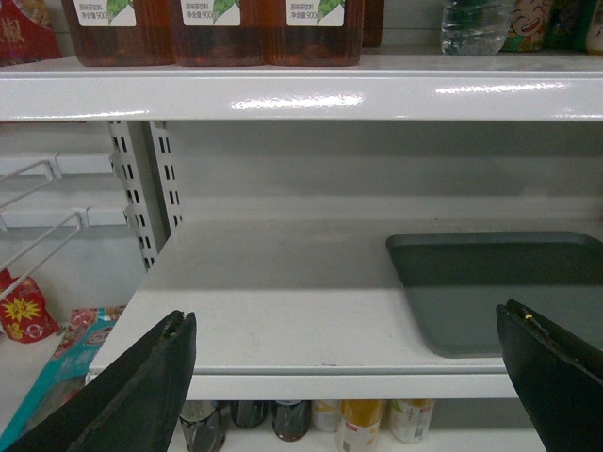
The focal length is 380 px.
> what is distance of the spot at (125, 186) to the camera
0.650 m.
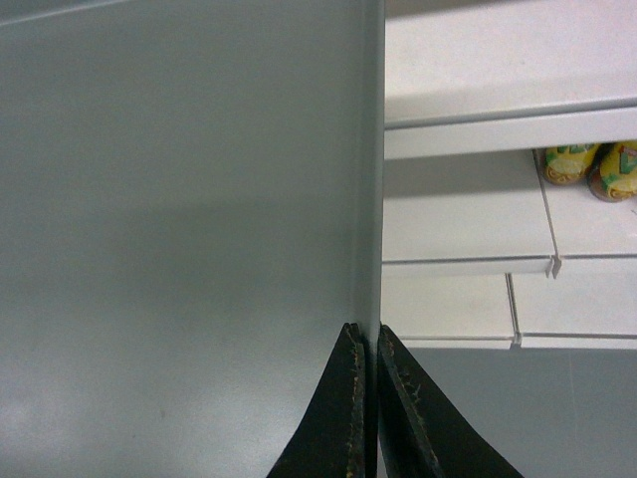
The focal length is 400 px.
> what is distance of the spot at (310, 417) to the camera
0.068 m.
